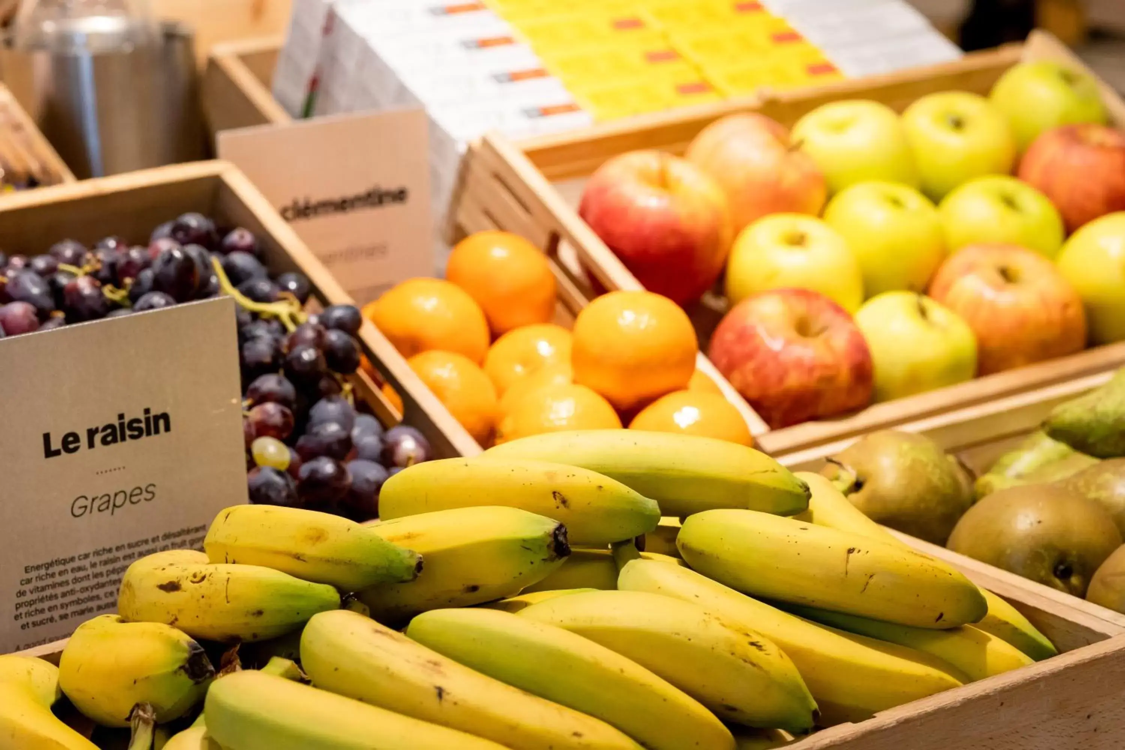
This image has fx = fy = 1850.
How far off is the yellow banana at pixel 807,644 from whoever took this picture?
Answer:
around 71.8 centimeters
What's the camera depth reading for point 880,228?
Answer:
around 111.4 centimeters
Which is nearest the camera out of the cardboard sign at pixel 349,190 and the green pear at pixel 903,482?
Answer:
the green pear
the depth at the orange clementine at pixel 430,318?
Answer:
around 101.6 centimeters
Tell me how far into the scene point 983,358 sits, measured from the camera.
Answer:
around 108.0 centimeters
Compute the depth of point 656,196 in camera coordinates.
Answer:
around 107.5 centimeters
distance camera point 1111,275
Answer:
around 111.1 centimeters
